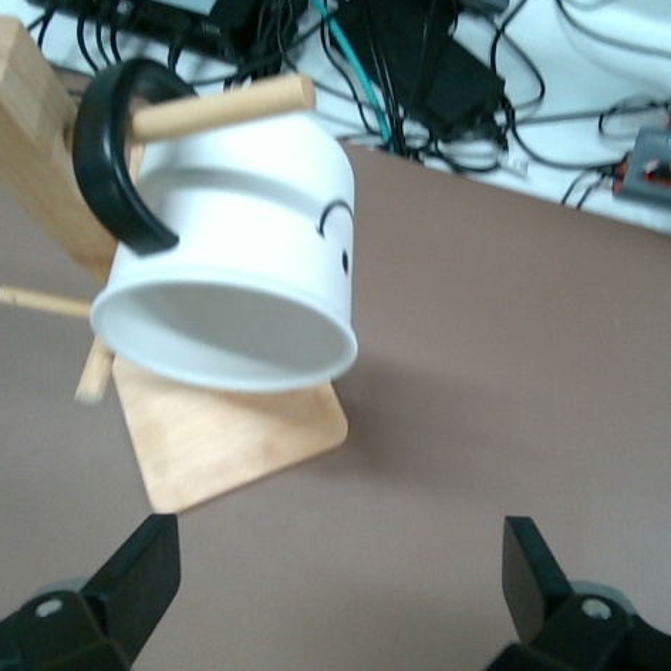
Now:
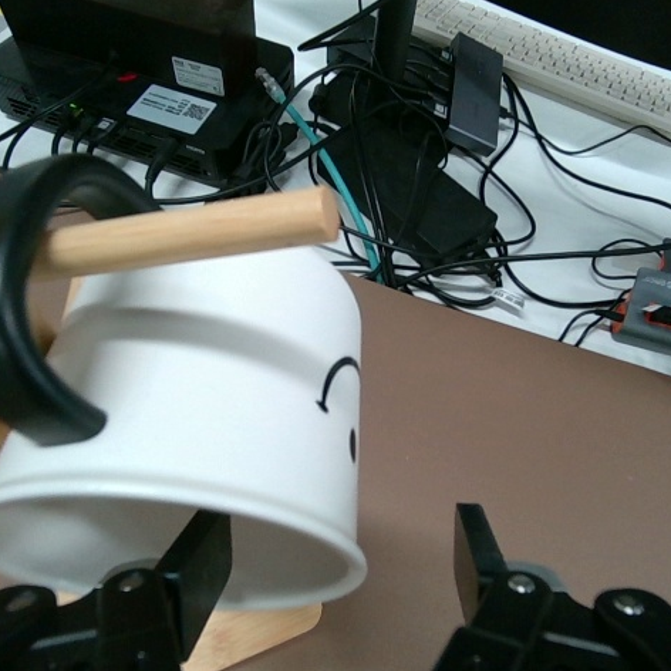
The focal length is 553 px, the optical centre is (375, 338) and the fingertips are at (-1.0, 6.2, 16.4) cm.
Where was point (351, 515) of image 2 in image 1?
[345, 306]
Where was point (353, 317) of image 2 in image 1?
[345, 170]
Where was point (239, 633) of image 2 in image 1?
[284, 446]
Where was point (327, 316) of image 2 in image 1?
[323, 168]
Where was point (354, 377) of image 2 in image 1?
[347, 217]
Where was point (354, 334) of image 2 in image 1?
[347, 184]
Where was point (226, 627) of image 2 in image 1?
[275, 442]
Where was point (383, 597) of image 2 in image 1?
[398, 423]
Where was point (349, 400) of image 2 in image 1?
[342, 231]
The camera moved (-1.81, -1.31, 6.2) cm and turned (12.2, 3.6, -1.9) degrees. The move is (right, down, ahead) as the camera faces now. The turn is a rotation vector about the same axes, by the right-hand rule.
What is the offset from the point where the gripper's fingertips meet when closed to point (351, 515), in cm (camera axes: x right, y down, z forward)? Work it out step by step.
Match in image 1: (345, 306)
Lens distortion: small
Corrected for the turn = (345, 306) rotated by (-12.2, -3.6, 1.9) degrees = (308, 423)
Parallax in y = 423 - 515 = -92 px
Pixels from centre = 423 - 338 = 85 px
Depth = (focal length * move down - pixels from centre * move ahead) / parallax = (553 * (-1.31) - 85 * 6.2) / (-92) = (-724.43 - 527) / (-92) = -1251.43 / (-92) = 13.6 cm
Right of the camera = (x - centre x) * depth / focal length = (351 - 375) * 13.6 / 553 = -0.6 cm
Down from the camera = (y - centre y) * depth / focal length = (515 - 338) * 13.6 / 553 = 4.4 cm
Offset = (right, down, depth) - fingertips = (-0.6, 4.4, 13.6) - (-1.0, 6.2, 16.4) = (0.4, -1.8, -2.8) cm
Would the fingertips close on that exact spot? no
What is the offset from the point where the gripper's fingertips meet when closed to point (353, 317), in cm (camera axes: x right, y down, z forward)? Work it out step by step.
Match in image 1: (345, 170)
Lens distortion: small
Corrected for the turn = (345, 170) rotated by (-12.2, -3.6, 1.9) degrees = (315, 291)
Parallax in x = 315 - 353 = -38 px
Pixels from centre = 315 - 375 = -60 px
Depth = (focal length * move right - pixels from centre * move ahead) / parallax = (553 * (-1.81) - (-60) * 6.2) / (-38) = (-1000.93 - (-372)) / (-38) = -628.93 / (-38) = 16.6 cm
Right of the camera = (x - centre x) * depth / focal length = (353 - 375) * 16.6 / 553 = -0.7 cm
Down from the camera = (y - centre y) * depth / focal length = (317 - 338) * 16.6 / 553 = -0.6 cm
Offset = (right, down, depth) - fingertips = (-0.7, -0.6, 16.6) - (-1.0, 6.2, 16.4) = (0.3, -6.8, 0.2) cm
Would the fingertips close on that exact spot? no
